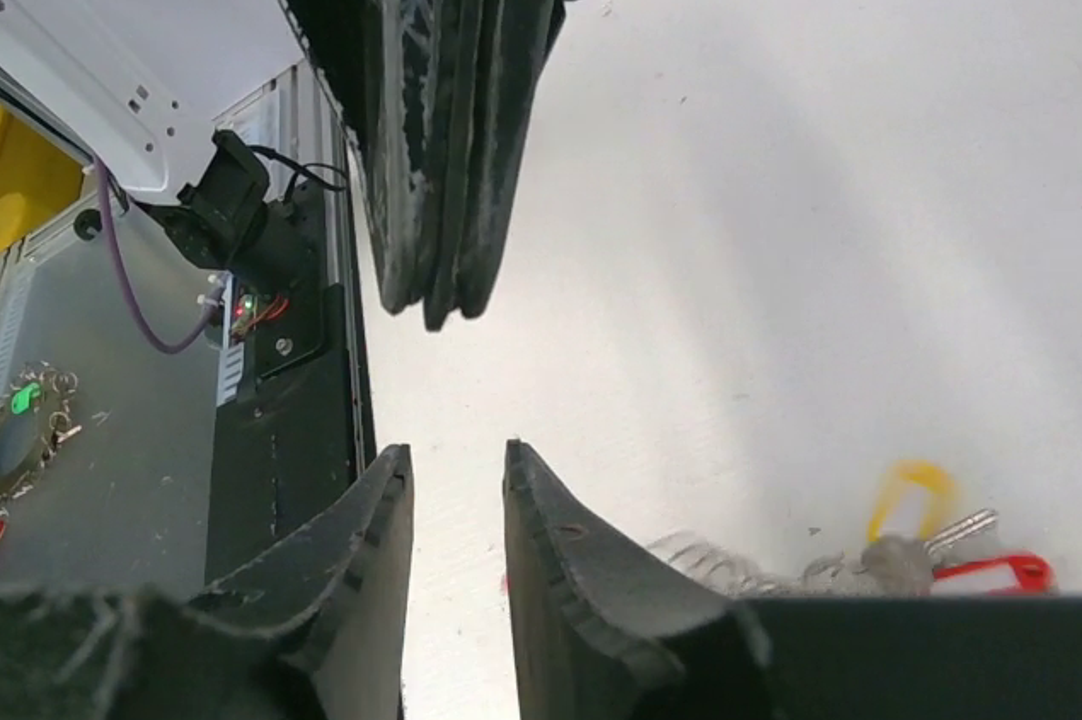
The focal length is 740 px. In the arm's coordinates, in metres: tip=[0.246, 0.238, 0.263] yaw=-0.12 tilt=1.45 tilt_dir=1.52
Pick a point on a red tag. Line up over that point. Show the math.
Red tag: at (1018, 572)
Where the gripper would land: (729, 655)
Error right in the image ≈ 0.118 m
Error up in the image ≈ 0.020 m
Image right, in the arm's axes = (cos(yaw), sin(yaw)) = (cos(-0.12), sin(-0.12)) = (0.993, -0.120)
Image up, in the arm's axes = (-sin(yaw), cos(yaw)) = (0.120, 0.993)
Move = error right · image right + error up · image up = 0.118 · (0.993, -0.120) + 0.020 · (0.120, 0.993) = (0.120, 0.006) m
Target = tip + move = (0.246, 0.238) + (0.120, 0.006) = (0.366, 0.244) m
Length of the move = √(0.120² + 0.006²) = 0.120 m
Lined up already (within 0.02 m)? 0.120 ≥ 0.02, so no
